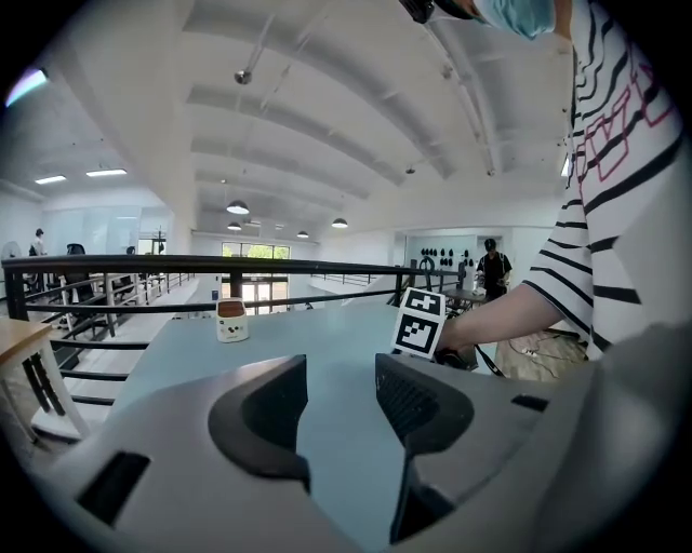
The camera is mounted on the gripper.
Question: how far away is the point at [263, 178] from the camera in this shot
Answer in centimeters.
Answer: 401.8

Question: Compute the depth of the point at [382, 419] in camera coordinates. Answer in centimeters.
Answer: 22.7

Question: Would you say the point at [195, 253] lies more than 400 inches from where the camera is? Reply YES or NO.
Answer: NO

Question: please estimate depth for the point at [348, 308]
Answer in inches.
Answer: 36.5

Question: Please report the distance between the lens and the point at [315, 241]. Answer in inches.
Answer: 269.1

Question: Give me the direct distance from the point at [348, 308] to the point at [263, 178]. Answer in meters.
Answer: 4.943

